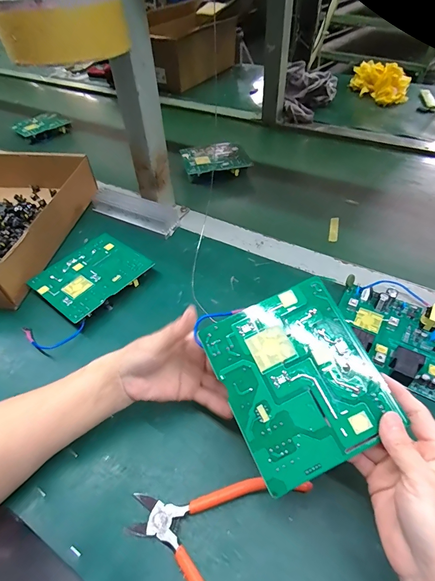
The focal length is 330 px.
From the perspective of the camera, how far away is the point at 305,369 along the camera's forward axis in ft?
0.85

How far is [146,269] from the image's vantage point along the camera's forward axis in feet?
1.48

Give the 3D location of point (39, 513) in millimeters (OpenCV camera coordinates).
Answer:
(-151, 188, 279)

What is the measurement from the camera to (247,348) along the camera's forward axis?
269 mm

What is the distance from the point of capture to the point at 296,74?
82.1 cm

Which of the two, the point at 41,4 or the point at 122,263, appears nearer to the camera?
the point at 41,4

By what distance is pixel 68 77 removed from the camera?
1.19m

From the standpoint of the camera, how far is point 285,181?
62.9cm

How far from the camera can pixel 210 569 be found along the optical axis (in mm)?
253

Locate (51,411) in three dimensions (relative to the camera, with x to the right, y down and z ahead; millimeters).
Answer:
(-142, 103, 282)

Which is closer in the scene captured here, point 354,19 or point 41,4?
point 41,4

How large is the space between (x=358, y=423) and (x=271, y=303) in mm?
110

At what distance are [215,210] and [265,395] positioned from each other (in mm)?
434

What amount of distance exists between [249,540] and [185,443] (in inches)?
3.63

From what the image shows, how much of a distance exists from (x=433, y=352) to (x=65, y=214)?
21.12 inches

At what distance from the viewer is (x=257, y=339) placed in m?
0.27

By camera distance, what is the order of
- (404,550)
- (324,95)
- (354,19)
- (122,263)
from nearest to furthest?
(404,550) < (122,263) < (324,95) < (354,19)

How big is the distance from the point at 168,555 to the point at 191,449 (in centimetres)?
7.9

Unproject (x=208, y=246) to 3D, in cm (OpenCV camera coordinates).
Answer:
(-1.4, -6.6, 50.1)

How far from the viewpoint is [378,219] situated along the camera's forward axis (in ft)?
1.81

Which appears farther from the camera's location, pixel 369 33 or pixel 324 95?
pixel 369 33

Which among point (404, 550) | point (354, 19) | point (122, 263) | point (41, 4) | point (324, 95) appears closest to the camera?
point (404, 550)

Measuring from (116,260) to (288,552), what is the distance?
37.1cm
